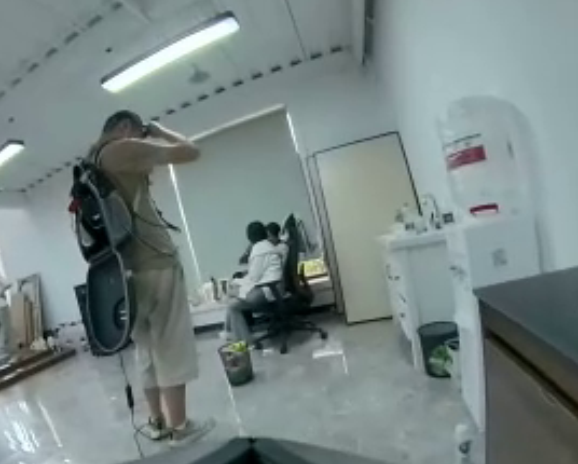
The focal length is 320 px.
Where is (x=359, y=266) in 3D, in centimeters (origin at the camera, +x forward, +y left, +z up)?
(329.9, -71.9, -34.5)

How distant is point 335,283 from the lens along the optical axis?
143.79 inches

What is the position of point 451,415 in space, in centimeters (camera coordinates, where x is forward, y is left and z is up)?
(132.8, -79.4, -84.1)

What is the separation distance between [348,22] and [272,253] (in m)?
2.517

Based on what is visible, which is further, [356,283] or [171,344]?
[356,283]

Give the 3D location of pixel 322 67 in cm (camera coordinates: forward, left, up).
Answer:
(382.6, -42.7, 199.5)

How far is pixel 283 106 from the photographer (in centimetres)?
397.2

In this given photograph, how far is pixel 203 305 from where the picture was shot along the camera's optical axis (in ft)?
13.978

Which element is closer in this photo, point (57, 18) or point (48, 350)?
point (57, 18)

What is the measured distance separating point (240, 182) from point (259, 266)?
1489 millimetres

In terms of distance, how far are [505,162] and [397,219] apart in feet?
5.594

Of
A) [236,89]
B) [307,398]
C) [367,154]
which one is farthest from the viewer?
[236,89]

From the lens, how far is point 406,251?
1.899 metres

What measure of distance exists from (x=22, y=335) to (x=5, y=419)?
281.5 centimetres

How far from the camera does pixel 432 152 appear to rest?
2359mm

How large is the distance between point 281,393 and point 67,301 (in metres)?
4.083

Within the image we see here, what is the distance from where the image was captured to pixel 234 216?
4.161 meters

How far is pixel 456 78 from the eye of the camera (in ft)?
5.137

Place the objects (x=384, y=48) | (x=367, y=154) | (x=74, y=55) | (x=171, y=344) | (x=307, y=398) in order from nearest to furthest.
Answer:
(x=171, y=344), (x=307, y=398), (x=74, y=55), (x=384, y=48), (x=367, y=154)

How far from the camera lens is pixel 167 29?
2.498m

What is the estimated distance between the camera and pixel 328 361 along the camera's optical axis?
7.787ft

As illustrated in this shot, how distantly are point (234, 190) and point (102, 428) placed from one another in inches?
121.38

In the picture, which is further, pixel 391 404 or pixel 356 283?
pixel 356 283
